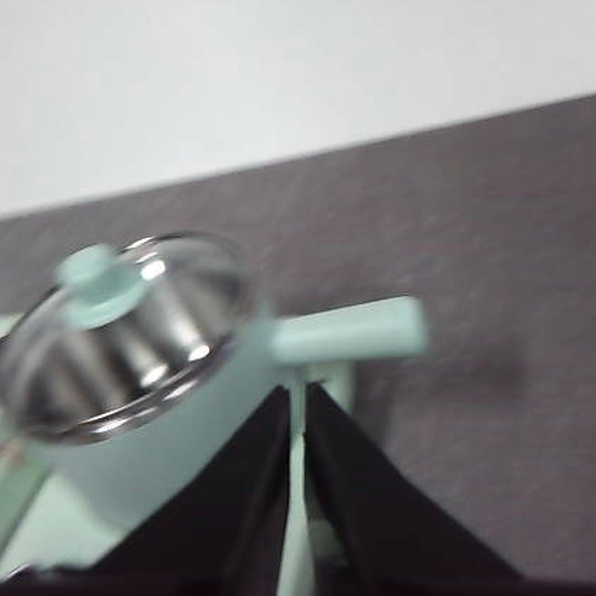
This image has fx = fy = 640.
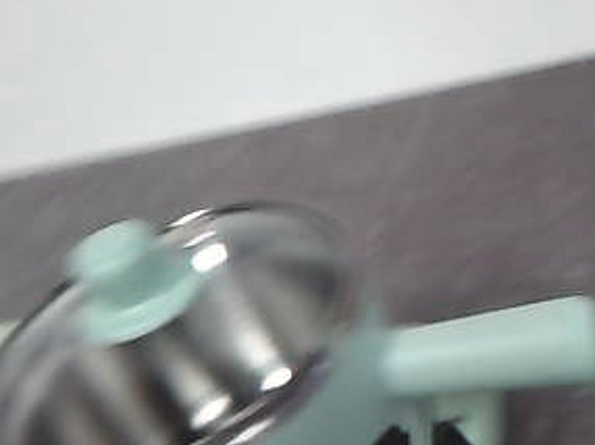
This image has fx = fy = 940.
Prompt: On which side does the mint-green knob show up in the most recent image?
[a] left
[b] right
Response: a

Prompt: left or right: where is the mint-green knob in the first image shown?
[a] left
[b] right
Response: a

